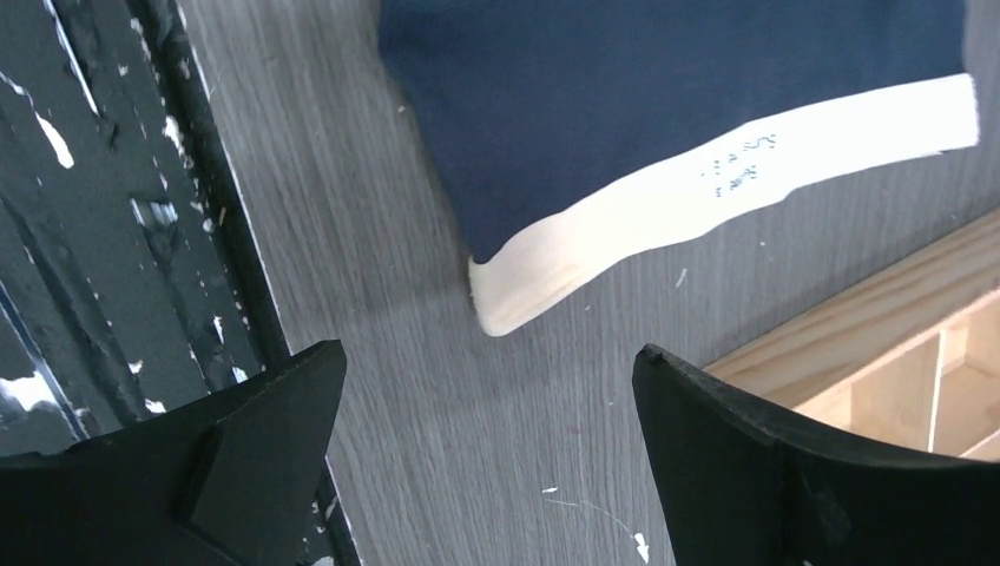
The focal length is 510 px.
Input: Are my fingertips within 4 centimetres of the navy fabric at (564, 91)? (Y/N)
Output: N
